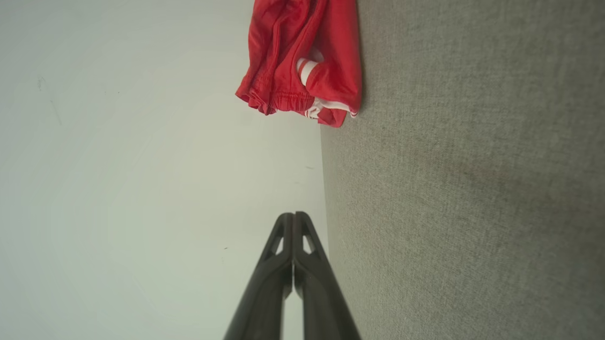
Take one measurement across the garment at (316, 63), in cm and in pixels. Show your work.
Actual size ≈ 8.4 cm
Edge pixels: (249, 63), (360, 63)
Apparent size = 360 - 249 = 111 px
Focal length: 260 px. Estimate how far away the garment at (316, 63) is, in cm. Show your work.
Depth = focal length * actual size / apparent size = 260 * 8.4 / 111 = 19.7 cm
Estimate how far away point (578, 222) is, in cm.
7.5
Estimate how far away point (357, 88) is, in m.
0.179
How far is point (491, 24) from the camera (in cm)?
9.0
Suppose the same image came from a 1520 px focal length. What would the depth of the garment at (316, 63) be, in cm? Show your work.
Depth = focal length * actual size / apparent size = 1520 * 8.4 / 111 = 115.0 cm
